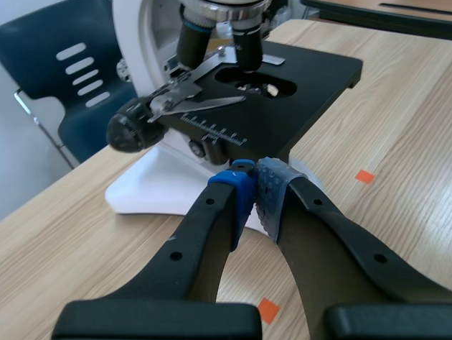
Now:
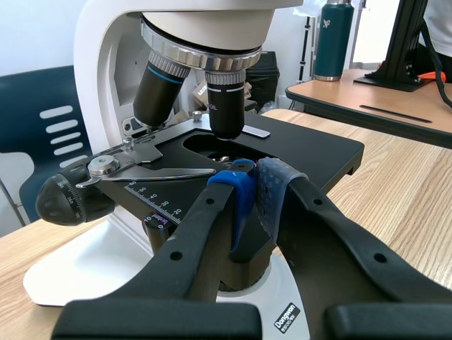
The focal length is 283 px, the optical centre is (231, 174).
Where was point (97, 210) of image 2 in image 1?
[152, 138]
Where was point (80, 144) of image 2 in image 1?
[101, 81]
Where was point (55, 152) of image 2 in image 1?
[79, 93]
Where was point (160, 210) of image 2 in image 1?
[211, 131]
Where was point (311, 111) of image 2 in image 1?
[328, 17]
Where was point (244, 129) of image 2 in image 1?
[263, 59]
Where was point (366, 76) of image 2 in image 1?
out of view
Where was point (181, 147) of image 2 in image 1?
[213, 81]
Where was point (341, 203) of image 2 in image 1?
[353, 112]
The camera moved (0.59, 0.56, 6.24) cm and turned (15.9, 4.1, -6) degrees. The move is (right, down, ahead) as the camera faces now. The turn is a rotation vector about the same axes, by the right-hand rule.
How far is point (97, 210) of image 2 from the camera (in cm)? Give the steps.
Same point in image 1: (152, 138)
Lens distortion: small
Without the rotation = (152, 138) rotated by (-15.9, -4.1, 6) degrees = (130, 208)
Disparity in x = 130 − 97 = 33 px
Pixels from centre = 130 − 231 = -101 px
Depth = (focal length × move right − pixels from centre × move ahead) ÷ disparity = (283 × 0.59 − (-101) × 6.24) ÷ 33 = (166.97 − (-630.24)) ÷ 33 = 797.21 ÷ 33 = 24.2 cm
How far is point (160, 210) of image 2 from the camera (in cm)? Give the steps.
Same point in image 1: (211, 131)
Lens distortion: small
Without the rotation = (211, 131) rotated by (-15.9, -4.1, 6) degrees = (191, 207)
Disparity in x = 191 − 160 = 31 px
Pixels from centre = 191 − 231 = -40 px
Depth = (focal length × move right − pixels from centre × move ahead) ÷ disparity = (283 × 0.59 − (-40) × 6.24) ÷ 31 = (166.97 − (-249.6)) ÷ 31 = 416.57 ÷ 31 = 13.4 cm
